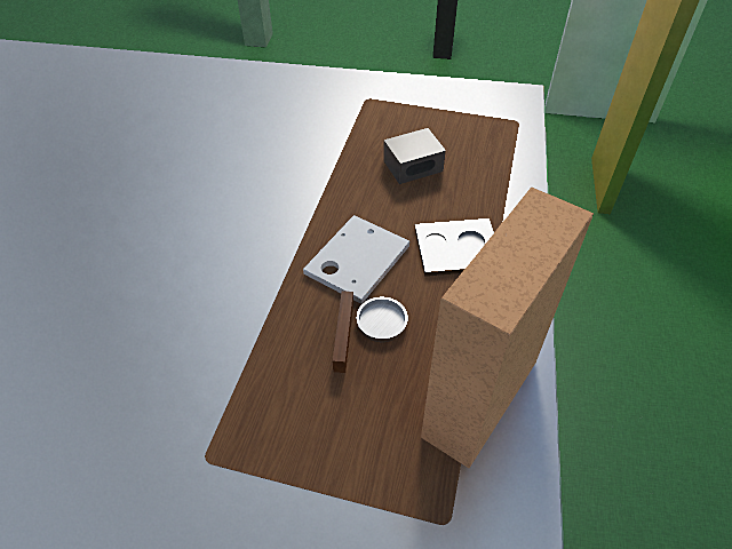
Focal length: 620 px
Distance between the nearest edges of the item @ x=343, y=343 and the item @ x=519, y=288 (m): 0.11
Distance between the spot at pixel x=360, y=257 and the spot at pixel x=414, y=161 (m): 0.18
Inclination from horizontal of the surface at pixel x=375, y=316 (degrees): 0
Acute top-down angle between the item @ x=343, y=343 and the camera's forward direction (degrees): 5
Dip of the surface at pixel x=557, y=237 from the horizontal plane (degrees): 0
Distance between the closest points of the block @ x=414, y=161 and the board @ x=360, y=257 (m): 0.10
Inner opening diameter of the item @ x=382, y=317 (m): 0.06
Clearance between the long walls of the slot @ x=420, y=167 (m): 0.02
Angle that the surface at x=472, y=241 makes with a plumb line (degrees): 89
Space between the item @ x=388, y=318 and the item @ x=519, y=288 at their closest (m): 0.09
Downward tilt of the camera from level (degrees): 50
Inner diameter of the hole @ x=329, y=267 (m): 0.02
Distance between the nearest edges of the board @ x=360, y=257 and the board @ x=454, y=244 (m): 0.01
